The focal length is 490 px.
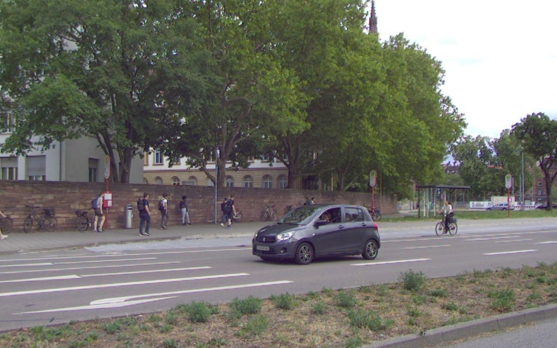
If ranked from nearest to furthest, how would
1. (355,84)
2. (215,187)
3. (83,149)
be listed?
1. (355,84)
2. (215,187)
3. (83,149)

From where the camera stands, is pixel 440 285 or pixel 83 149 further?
pixel 83 149

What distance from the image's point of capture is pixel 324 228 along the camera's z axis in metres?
12.9

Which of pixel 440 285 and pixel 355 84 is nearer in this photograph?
pixel 440 285

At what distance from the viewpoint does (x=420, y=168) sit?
2173 inches

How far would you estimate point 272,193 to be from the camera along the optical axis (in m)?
34.9

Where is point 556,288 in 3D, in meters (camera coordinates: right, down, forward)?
(4.01, 1.62, 7.80)

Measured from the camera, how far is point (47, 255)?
1277 centimetres

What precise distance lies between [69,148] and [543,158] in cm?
5140

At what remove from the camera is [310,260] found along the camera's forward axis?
12.5 m

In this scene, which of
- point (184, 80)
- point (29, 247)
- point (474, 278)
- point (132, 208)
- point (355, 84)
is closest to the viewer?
point (474, 278)

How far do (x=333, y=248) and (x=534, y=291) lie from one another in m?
6.17

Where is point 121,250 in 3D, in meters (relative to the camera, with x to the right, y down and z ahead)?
(-4.93, 2.30, 14.85)

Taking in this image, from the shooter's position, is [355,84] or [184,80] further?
[355,84]

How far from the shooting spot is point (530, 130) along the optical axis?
197 feet

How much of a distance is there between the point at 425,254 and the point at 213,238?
9.28m

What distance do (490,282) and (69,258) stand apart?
31.5 feet

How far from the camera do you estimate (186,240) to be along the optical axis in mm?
19237

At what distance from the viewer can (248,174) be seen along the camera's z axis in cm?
7155

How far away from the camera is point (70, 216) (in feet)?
73.0

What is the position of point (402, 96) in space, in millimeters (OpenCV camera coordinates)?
(8965, -5486, 38169)

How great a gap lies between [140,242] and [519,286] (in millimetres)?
13361

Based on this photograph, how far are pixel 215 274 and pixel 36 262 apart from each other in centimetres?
486
